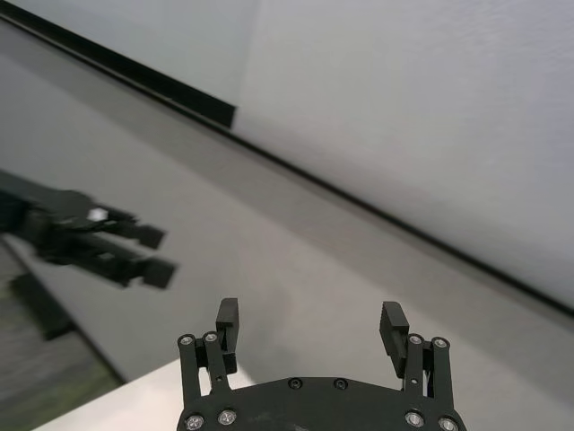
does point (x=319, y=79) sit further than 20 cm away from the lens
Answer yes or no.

yes

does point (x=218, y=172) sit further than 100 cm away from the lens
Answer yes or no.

no

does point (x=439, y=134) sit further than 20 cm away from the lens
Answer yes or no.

yes

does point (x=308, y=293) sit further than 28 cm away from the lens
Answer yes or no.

yes

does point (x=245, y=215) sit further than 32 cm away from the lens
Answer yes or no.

yes

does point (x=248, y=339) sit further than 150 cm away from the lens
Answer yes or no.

no

